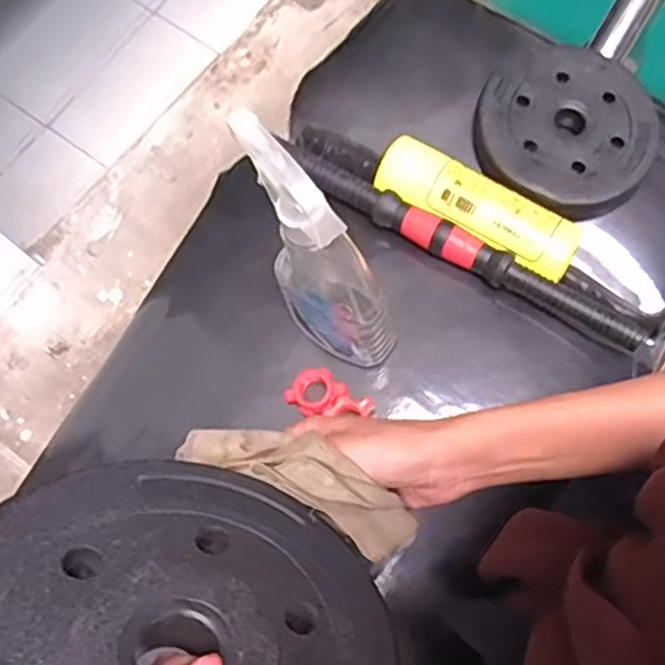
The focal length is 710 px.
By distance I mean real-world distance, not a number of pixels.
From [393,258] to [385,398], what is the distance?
0.13 m

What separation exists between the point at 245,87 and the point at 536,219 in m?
0.98

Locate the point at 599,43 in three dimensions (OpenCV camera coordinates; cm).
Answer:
(35.4, -37.6, 95.5)

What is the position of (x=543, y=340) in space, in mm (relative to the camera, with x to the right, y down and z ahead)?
(191, 8, 626)

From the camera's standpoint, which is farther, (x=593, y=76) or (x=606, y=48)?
(x=606, y=48)

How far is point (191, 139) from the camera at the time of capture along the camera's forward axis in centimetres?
144.2

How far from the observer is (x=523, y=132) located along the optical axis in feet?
2.25

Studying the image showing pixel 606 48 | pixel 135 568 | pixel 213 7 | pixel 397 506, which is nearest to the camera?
pixel 135 568

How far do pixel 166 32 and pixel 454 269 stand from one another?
4.958ft

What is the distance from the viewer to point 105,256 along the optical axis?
137.8 centimetres

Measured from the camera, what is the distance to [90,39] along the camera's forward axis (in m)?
1.95

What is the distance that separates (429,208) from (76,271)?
35.28 inches

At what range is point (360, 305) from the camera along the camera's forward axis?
59.0cm

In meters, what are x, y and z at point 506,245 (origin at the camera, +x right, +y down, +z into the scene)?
(0.158, -0.077, 0.641)

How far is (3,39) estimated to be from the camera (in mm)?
1947

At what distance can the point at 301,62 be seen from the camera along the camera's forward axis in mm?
1498

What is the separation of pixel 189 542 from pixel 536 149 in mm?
533

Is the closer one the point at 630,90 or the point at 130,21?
the point at 630,90

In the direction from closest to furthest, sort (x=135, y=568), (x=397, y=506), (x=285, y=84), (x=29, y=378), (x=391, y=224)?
(x=135, y=568), (x=397, y=506), (x=391, y=224), (x=29, y=378), (x=285, y=84)

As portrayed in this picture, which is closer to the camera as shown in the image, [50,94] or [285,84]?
[285,84]

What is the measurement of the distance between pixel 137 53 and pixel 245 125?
164.7cm

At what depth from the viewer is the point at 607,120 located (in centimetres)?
69.4

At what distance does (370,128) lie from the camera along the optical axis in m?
0.76
